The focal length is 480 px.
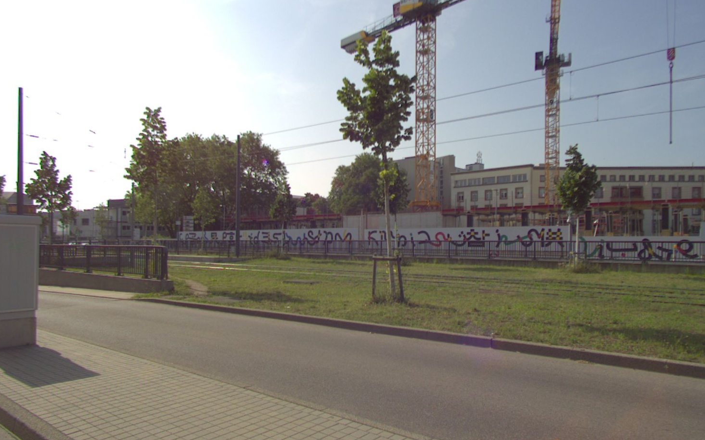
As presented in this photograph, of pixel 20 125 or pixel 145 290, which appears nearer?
pixel 145 290

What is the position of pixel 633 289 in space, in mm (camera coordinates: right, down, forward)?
(8365, 2032, 14480)

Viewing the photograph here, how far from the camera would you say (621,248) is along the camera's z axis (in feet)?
119

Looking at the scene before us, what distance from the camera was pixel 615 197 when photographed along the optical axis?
129 feet

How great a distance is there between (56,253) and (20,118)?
8.25 meters

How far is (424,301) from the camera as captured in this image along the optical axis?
10.4 m

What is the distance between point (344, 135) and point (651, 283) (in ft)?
41.1

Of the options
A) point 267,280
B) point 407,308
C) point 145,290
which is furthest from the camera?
point 267,280

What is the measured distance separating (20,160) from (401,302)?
2623 centimetres

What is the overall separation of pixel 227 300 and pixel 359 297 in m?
3.02

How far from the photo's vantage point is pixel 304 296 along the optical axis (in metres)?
11.1

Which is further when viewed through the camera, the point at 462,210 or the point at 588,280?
the point at 462,210

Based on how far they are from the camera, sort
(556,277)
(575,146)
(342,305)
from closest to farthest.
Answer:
(342,305) < (556,277) < (575,146)

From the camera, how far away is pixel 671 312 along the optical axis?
32.4ft

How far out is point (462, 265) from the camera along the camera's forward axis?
25541 mm

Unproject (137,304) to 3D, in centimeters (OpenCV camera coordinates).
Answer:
(-505, 192, 1105)

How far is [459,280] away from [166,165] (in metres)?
11.2

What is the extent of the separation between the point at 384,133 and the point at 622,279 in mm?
13635

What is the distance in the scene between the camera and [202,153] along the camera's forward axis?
3001 inches

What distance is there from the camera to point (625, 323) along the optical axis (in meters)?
7.76

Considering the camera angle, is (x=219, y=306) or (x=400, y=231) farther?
(x=400, y=231)

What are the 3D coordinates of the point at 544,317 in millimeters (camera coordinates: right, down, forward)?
(3391, 1681, 8519)

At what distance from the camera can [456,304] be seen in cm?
1016
